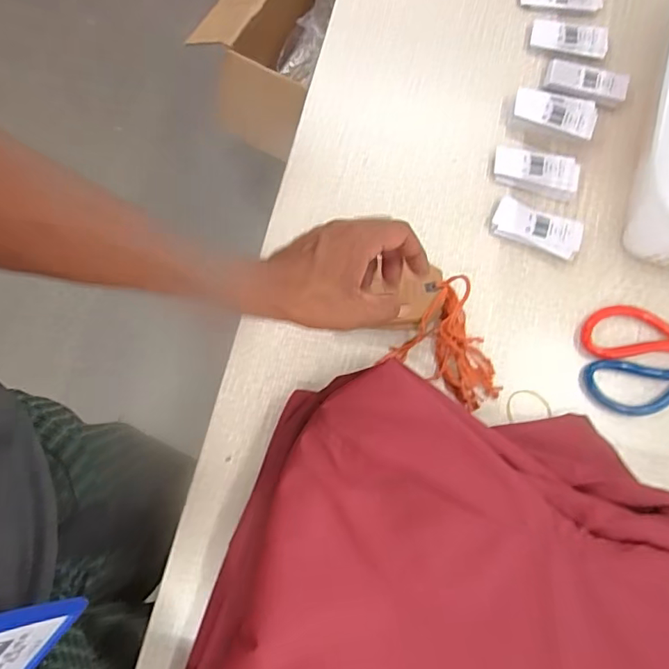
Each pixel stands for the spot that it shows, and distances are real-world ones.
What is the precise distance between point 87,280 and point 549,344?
40.8cm

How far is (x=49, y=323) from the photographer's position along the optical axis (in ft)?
4.08

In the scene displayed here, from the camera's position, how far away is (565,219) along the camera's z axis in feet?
1.71

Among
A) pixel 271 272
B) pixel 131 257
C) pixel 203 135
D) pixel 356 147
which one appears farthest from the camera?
pixel 203 135

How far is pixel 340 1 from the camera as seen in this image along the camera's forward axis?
61.3 cm

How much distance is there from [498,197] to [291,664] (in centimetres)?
45.8

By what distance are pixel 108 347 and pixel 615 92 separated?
1157 millimetres

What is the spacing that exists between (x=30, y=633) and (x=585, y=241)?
0.55 m

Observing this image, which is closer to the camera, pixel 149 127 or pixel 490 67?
pixel 490 67

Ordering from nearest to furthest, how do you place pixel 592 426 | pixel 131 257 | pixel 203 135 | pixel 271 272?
pixel 131 257 < pixel 271 272 < pixel 592 426 < pixel 203 135

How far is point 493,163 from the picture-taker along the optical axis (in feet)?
1.78

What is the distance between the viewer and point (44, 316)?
4.063 ft

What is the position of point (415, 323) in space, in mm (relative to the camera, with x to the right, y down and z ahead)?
(76, -11, 483)

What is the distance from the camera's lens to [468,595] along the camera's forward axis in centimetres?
36.5

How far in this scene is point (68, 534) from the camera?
366 millimetres

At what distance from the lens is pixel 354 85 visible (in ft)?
1.87

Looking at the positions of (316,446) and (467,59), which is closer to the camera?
(316,446)

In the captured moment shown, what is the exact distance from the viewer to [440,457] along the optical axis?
0.38 metres

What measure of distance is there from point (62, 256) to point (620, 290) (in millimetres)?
496

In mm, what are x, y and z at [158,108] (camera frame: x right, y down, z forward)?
(-473, -608, 1384)

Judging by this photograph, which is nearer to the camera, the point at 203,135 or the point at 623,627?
the point at 623,627

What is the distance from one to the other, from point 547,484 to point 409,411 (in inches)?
4.73

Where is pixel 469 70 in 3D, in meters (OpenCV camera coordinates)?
(0.150, -0.294, 0.573)
